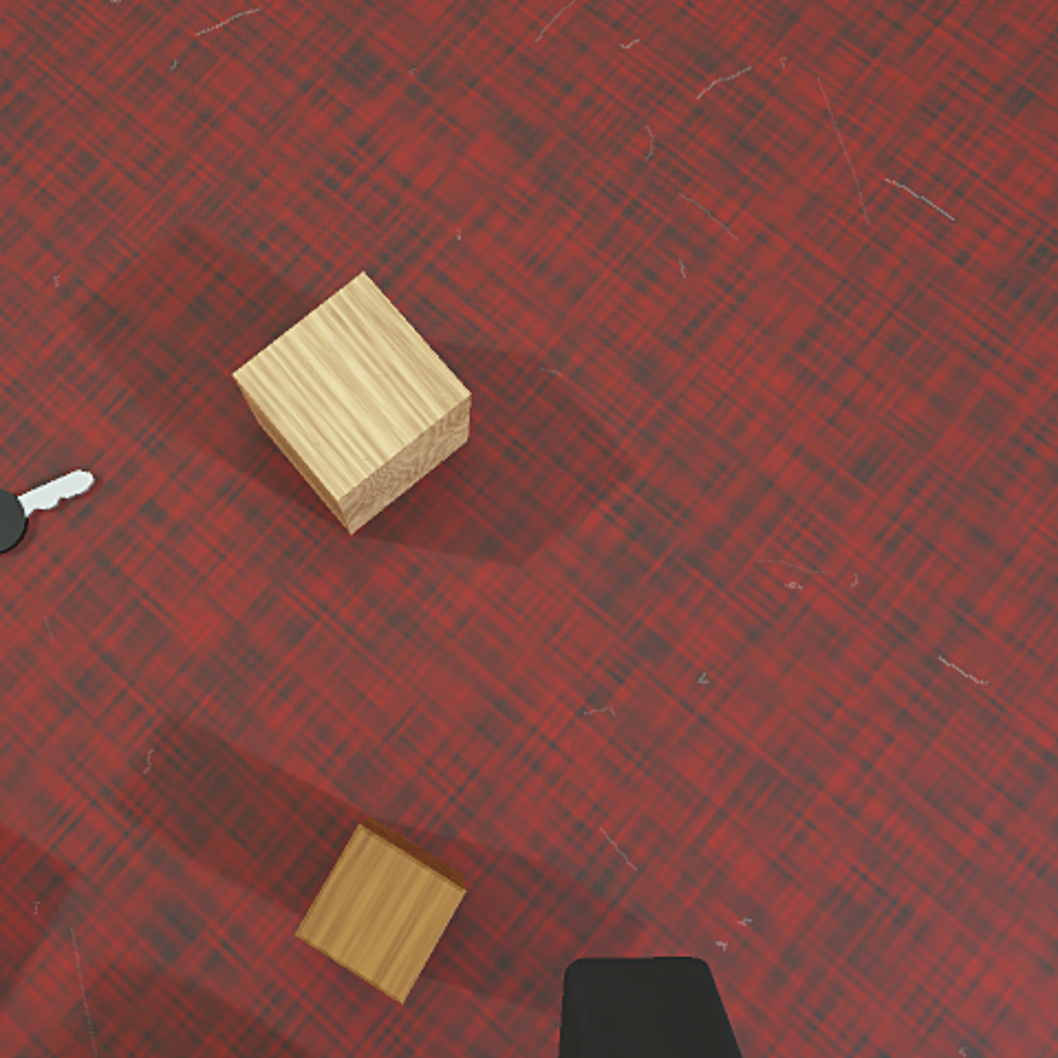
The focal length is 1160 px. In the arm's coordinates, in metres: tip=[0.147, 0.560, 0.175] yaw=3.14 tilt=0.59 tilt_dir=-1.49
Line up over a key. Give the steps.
Key: pixel (14, 512)
Where the gripper would land: (340, 871)
Offset right in the picture ~ -0.097 m
Offset up in the picture ~ 0.095 m
Picture right, in the arm's axes = (cos(yaw), sin(yaw)) = (cos(3.14), sin(3.14)) = (-1.000, 0.002)
Picture up, in the arm's axes = (-sin(yaw), cos(yaw)) = (-0.002, -1.000)
Move = offset right * picture right + offset up * picture up = -0.097 * (-1.000, 0.002) + 0.095 * (-0.002, -1.000) = (0.097, -0.095) m
Target = tip + move = (0.147, 0.560) + (0.097, -0.095) = (0.244, 0.465) m
Distance to move = sqrt(0.097**2 + (-0.095)**2) = 0.136 m
Lined up to begin with (within 0.02 m)? 0.136 >= 0.02, so no
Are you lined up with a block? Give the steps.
Block: pixel (382, 909)
Where the gripper would land: (340, 871)
Offset right in the picture ~ 0.010 m
Offset up in the picture ~ -0.008 m
Picture right, in the arm's axes = (cos(yaw), sin(yaw)) = (cos(3.14), sin(3.14)) = (-1.000, 0.002)
Picture up, in the arm's axes = (-sin(yaw), cos(yaw)) = (-0.002, -1.000)
Move = offset right * picture right + offset up * picture up = 0.010 * (-1.000, 0.002) + (-0.008) * (-0.002, -1.000) = (-0.010, 0.008) m
Target = tip + move = (0.147, 0.560) + (-0.010, 0.008) = (0.137, 0.568) m
Distance to move = sqrt((-0.010)**2 + 0.008**2) = 0.013 m
Lined up (within 0.02 m)? 0.013 < 0.02, so yes
